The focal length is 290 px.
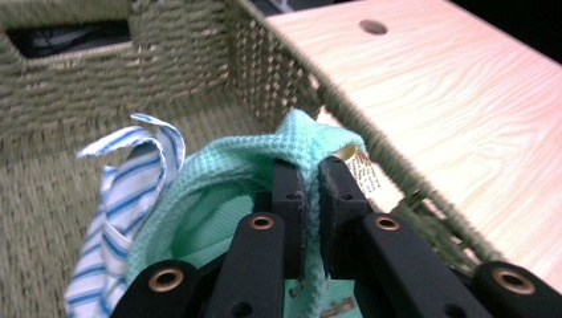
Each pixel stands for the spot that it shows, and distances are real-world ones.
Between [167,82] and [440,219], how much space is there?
27.1 cm

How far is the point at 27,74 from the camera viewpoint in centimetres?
22.8

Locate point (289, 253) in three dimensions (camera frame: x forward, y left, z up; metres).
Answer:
(0.078, -0.002, -0.026)

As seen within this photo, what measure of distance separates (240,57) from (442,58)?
0.35 metres

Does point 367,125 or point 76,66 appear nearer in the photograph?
point 367,125

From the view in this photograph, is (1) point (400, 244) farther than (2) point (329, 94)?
No

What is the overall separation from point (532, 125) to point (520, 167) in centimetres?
9.8

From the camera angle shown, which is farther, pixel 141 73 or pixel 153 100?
pixel 153 100

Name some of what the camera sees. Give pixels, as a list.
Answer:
- blue-and-white striped cloth (125,204)
- white care tag (361,171)
- mint-green waffle cloth (219,184)

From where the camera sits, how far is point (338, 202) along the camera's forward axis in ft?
0.25

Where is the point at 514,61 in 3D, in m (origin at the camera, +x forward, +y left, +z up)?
(0.481, -0.394, 0.165)

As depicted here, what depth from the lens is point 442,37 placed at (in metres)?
0.50

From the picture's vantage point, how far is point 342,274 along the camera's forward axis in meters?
0.08

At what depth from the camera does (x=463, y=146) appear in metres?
0.34

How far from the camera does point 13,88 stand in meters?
0.23

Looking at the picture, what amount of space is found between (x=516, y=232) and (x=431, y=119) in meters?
0.15

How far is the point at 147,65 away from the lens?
271mm

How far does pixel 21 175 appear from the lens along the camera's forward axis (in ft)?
0.78
